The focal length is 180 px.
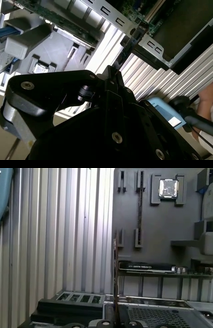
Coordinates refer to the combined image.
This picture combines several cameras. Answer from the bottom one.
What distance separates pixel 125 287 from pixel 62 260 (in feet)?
0.467

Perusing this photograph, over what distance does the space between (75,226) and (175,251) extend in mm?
205

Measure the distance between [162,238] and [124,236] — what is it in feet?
0.241

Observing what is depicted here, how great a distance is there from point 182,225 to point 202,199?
0.063m

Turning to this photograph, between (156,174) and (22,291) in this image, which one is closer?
(156,174)

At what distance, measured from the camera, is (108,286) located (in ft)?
1.218

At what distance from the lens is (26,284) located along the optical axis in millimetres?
379

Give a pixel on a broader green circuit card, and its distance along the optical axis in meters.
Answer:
(193,272), 0.291 meters

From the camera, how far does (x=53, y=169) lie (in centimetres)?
37.2

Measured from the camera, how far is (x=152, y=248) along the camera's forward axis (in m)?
0.359

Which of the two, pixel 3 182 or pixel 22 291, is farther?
pixel 22 291

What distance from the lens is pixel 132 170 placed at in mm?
358

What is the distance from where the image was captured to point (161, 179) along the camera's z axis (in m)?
0.345

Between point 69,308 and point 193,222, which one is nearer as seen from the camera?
point 69,308

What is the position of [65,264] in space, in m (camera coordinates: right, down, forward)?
(-0.086, 0.034, 0.375)

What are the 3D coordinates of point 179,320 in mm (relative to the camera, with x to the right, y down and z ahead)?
(107, 106, 264)

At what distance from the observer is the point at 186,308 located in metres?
0.312

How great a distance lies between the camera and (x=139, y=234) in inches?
13.47

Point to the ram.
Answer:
(116, 275)
